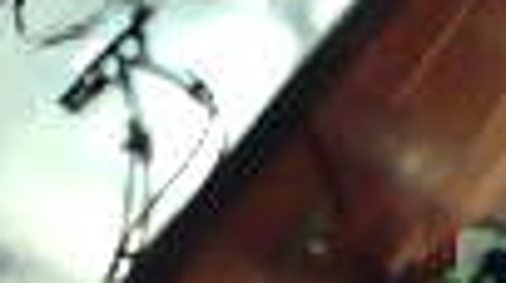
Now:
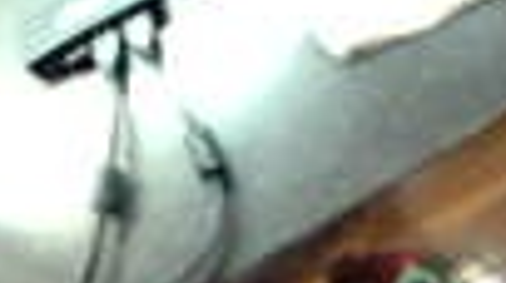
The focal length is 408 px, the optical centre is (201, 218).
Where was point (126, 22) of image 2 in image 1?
[119, 46]
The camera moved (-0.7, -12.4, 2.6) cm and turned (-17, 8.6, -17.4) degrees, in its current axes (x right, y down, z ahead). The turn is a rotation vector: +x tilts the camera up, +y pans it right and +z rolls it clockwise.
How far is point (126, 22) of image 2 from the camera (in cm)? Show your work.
Match in image 1: (119, 46)
Lens distortion: too large to triangulate
Estimated depth ~ 20.7 cm
